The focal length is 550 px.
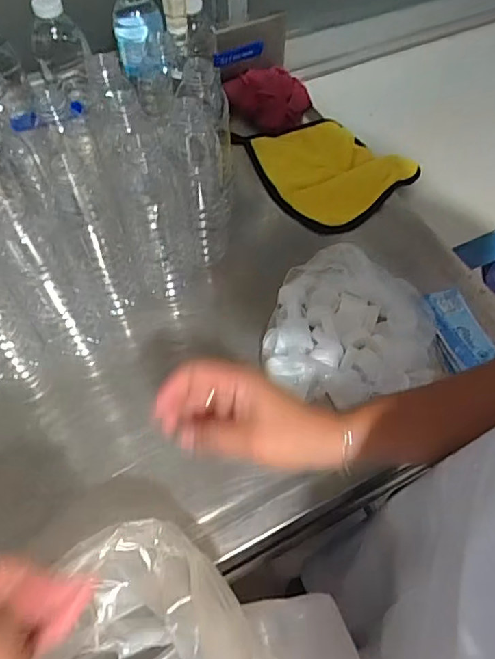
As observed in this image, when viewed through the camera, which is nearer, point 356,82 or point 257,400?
point 257,400

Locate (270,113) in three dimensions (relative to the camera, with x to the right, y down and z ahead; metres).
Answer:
(0.033, -0.311, 0.779)

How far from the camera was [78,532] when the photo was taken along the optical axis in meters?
0.494

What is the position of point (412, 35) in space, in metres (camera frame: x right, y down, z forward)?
(0.285, -0.508, 0.931)

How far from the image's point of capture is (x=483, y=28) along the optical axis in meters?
0.972

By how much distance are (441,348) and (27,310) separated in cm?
43.7

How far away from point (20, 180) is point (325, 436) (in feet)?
1.444

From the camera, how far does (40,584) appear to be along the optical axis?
0.275 metres

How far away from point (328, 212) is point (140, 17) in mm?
331

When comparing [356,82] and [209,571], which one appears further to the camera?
[356,82]

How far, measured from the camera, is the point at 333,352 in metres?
0.559

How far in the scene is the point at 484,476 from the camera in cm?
31.2

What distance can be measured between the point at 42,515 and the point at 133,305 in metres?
0.236

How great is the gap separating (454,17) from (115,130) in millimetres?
733

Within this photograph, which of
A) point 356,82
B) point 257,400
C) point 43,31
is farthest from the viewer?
point 356,82

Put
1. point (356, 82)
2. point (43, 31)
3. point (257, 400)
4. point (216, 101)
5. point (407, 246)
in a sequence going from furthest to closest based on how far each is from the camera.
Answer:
point (356, 82)
point (407, 246)
point (43, 31)
point (216, 101)
point (257, 400)

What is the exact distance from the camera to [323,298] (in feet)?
2.016

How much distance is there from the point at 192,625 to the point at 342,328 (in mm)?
320

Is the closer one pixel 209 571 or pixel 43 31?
pixel 209 571

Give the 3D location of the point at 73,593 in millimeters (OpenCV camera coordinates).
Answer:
(-88, 134, 281)

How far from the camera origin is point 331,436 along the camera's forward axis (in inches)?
15.15

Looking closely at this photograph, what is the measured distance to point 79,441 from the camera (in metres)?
0.547

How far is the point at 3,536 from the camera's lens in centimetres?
49.7
